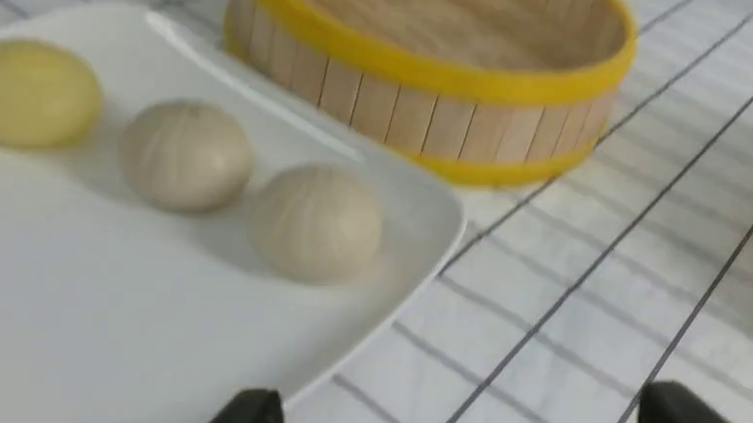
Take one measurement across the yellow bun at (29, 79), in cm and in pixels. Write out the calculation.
Physical size: about 4.5 cm
Endpoints: (29, 39), (29, 147)
Size in the image = 147 - 39 = 108 px
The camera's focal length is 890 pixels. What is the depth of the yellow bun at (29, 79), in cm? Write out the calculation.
Depth = focal length * physical size / size in the image = 890 * 4.5 / 108 = 37.1 cm
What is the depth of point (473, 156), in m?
0.430
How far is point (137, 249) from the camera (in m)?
0.346
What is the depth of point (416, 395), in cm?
32.6
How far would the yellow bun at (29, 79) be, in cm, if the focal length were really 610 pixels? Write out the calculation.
Depth = focal length * physical size / size in the image = 610 * 4.5 / 108 = 25.4 cm
